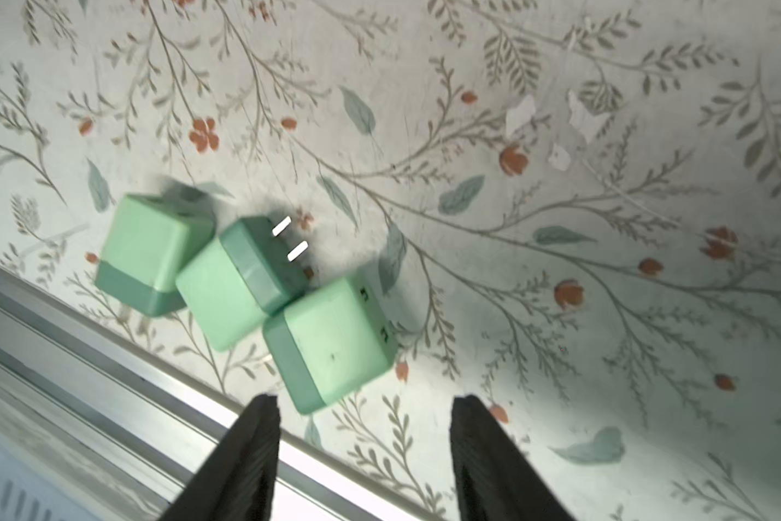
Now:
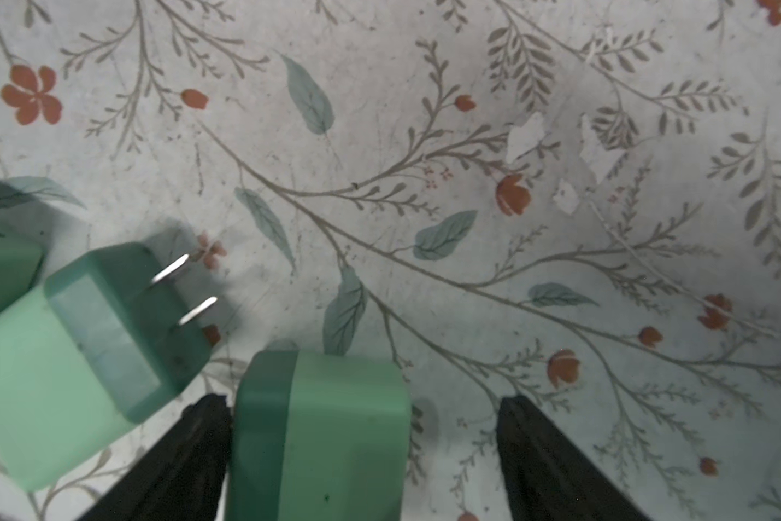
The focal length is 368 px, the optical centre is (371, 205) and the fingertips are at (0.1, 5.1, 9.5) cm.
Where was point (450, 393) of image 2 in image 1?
[474, 313]
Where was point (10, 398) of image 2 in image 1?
[206, 298]
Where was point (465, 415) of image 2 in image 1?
[488, 329]
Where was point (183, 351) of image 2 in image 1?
[290, 274]
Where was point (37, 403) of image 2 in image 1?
[218, 301]
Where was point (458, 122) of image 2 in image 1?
[465, 111]
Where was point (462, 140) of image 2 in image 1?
[469, 124]
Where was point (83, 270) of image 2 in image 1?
[237, 227]
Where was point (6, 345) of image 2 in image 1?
[203, 268]
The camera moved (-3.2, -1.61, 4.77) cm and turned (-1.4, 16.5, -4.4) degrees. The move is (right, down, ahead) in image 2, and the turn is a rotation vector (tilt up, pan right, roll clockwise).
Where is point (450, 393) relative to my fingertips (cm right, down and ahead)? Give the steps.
Match in image 1: (474, 313)
Lens distortion: small
Without the rotation = (474, 313) rotated by (1.4, -16.5, 4.4) degrees = (357, 303)
Shift in x = 357 - 450 = -93 px
Pixels from centre = 357 - 371 = -14 px
Depth = (focal length * move right - pixels from centre * move ahead) / shift = (368 * (-3.2) - (-14) * 4.77) / (-93) = (-1177.6 - (-66.78)) / (-93) = -1110.82 / (-93) = 11.9 cm
Right of the camera ~ 2.6 cm
Down from the camera ~ 5.7 cm
From the fingertips = (right, down, depth) - fingertips = (2.6, 5.7, 11.9) - (0.1, 5.1, 9.5) = (2.5, 0.6, 2.4) cm
Between the fingers? no
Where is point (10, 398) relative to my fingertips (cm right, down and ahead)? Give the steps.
Match in image 1: (206, 298)
Lens distortion: small
Without the rotation = (206, 298) rotated by (1.4, -16.5, 4.4) degrees = (48, 286)
Shift in y = 286 - 398 = -112 px
Pixels from centre = 286 - 205 = 81 px
Depth = (focal length * move down - pixels from centre * move ahead) / shift = (368 * (-1.61) - 81 * 4.77) / (-112) = (-592.48 - 386.37) / (-112) = -978.85 / (-112) = 8.7 cm
Right of the camera ~ -8.6 cm
Down from the camera ~ 4.3 cm
From the fingertips = (right, down, depth) - fingertips = (-8.6, 4.3, 8.7) - (0.1, 5.1, 9.5) = (-8.7, -0.8, -0.8) cm
Between the fingers? no
